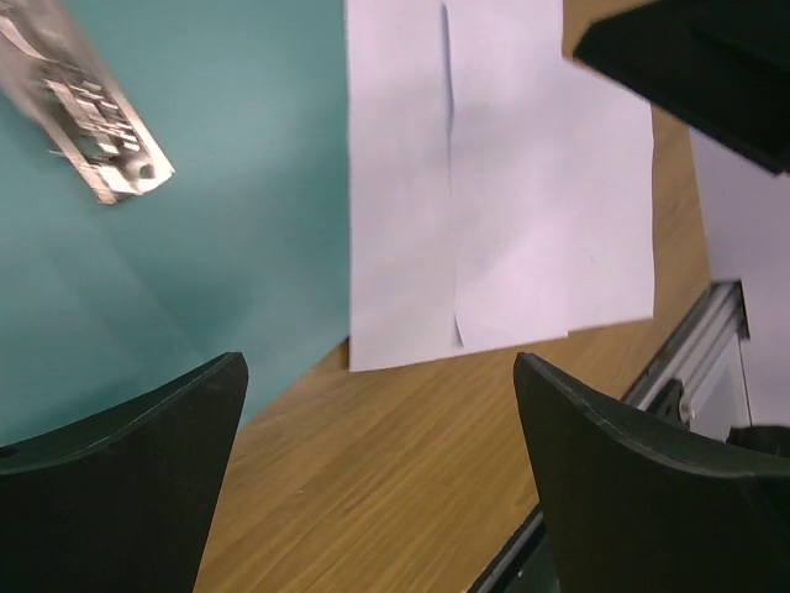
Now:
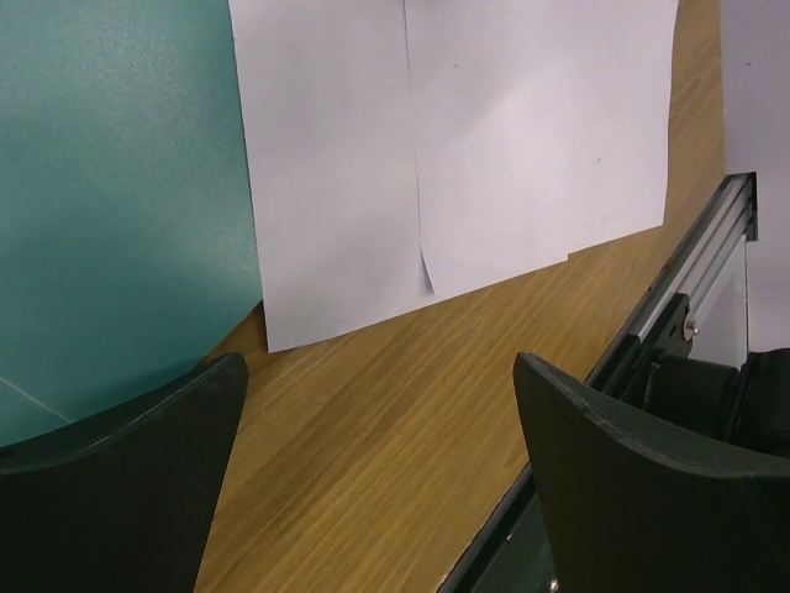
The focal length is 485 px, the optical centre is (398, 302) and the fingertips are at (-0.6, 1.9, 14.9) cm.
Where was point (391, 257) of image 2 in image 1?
[434, 316]
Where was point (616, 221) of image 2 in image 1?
[610, 309]
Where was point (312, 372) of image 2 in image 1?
[376, 392]
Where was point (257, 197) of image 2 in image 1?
[354, 265]
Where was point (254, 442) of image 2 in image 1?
[332, 437]
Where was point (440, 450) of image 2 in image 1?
[462, 475]
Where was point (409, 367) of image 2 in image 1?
[442, 402]
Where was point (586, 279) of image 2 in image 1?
[585, 354]
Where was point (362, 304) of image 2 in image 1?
[413, 345]
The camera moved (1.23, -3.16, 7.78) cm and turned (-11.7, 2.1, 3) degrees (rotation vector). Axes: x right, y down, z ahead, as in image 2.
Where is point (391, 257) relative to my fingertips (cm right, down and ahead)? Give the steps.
In image 1: (434, 316)
Lens distortion: small
With the camera's turn undone = (434, 316) rotated by (11.7, -2.1, -3) degrees = (415, 215)
Parallax in y = 215 − 257 = -42 px
Pixels from centre = 215 − 302 = -87 px
Depth = (focal length × move down − pixels from centre × move ahead) ÷ parallax = (485 × (-3.16) − (-87) × 7.78) ÷ (-42) = (-1532.6 − (-676.86)) ÷ (-42) = -855.74 ÷ (-42) = 20.4 cm
Right of the camera = (x − centre x) × depth ÷ focal length = (391 − 398) × 20.4 ÷ 485 = -0.3 cm
Down from the camera = (y − centre y) × depth ÷ focal length = (257 − 302) × 20.4 ÷ 485 = -1.9 cm
From the fingertips = (right, down, depth) − fingertips = (-0.3, -1.9, 20.4) − (-0.6, 1.9, 14.9) = (0.3, -3.8, 5.5) cm
If I closed now, would that point be between the fingertips? no
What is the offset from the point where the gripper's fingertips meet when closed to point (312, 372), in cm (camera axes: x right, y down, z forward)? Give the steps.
In image 1: (376, 392)
Lens distortion: small
With the camera's turn undone = (376, 392) rotated by (11.7, -2.1, -3) degrees = (361, 294)
Parallax in y = 294 − 372 = -78 px
Pixels from centre = 294 − 302 = -8 px
Depth = (focal length × move down − pixels from centre × move ahead) ÷ parallax = (485 × (-3.16) − (-8) × 7.78) ÷ (-78) = (-1532.6 − (-62.24)) ÷ (-78) = -1470.36 ÷ (-78) = 18.9 cm
Right of the camera = (x − centre x) × depth ÷ focal length = (312 − 398) × 18.9 ÷ 485 = -3.4 cm
Down from the camera = (y − centre y) × depth ÷ focal length = (372 − 302) × 18.9 ÷ 485 = 2.7 cm
From the fingertips = (right, down, depth) − fingertips = (-3.4, 2.7, 18.9) − (-0.6, 1.9, 14.9) = (-2.8, 0.8, 4.0) cm
If I closed now, would that point be between the fingertips? no
